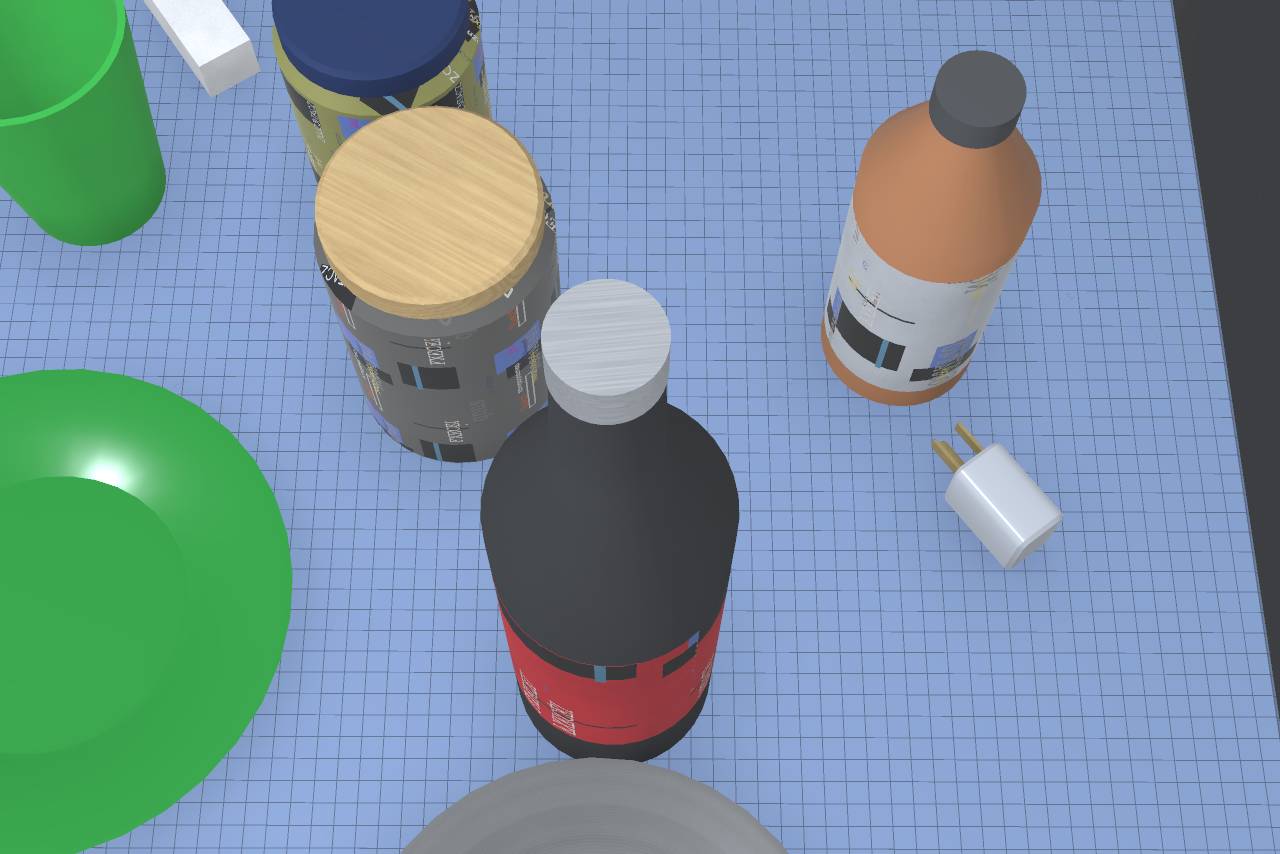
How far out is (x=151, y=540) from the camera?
0.681 m

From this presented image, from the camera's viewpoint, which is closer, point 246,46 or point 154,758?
point 154,758

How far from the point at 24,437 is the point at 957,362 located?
15.06 inches

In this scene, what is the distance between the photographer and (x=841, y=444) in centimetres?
70.4

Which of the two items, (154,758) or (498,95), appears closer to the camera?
(154,758)

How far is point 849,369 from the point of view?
70.0cm

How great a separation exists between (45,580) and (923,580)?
352mm

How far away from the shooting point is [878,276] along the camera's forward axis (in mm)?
624

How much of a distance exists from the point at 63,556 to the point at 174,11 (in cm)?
25.3

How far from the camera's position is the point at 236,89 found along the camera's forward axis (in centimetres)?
77.0

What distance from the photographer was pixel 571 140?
2.495 ft

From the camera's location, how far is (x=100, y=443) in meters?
0.691

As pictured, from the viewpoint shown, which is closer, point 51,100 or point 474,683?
point 474,683

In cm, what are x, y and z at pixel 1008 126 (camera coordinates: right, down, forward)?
(12.1, -9.8, 55.2)

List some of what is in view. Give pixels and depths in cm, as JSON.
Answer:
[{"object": "jar", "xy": [440, 276], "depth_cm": 57.1}]

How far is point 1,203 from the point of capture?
74.5 centimetres

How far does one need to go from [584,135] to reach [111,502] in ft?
0.857

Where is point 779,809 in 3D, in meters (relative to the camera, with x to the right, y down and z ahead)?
(0.053, 0.146, 0.645)
